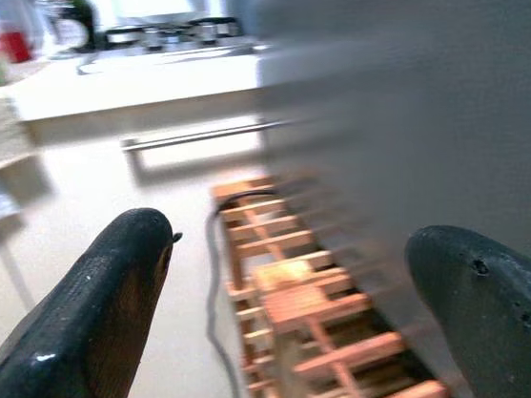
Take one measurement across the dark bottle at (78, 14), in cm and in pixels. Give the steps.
True span ≈ 6.5 cm
Edges: (59, 17), (93, 13)
Span in the image = √((93 - 59)² + (17 - 13)²) = 34 px
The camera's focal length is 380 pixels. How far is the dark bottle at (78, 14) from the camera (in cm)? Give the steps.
Distance from the camera = focal length × true span / span in the image = 380 × 6.5 / 34 = 72.6 cm
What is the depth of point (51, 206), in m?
0.484
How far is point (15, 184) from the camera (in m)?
0.460
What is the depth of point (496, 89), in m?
0.154
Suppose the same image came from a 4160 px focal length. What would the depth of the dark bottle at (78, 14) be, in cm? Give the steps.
Distance from the camera = focal length × true span / span in the image = 4160 × 6.5 / 34 = 795.3 cm
